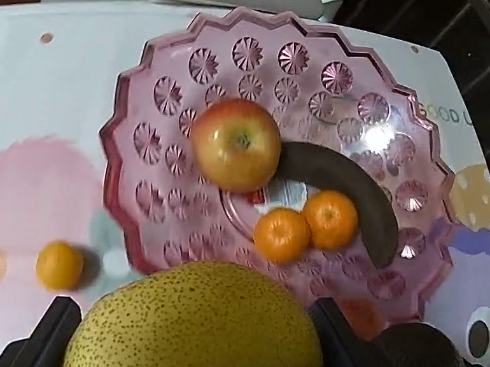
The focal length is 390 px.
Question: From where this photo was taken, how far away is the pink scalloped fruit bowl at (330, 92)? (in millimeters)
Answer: 327 mm from the camera.

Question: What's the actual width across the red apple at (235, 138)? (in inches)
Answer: Maybe 2.4 in.

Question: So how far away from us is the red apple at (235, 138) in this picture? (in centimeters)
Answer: The red apple at (235, 138) sits about 25.9 cm away.

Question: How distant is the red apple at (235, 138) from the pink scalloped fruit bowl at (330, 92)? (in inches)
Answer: I'd say 5.1 in.

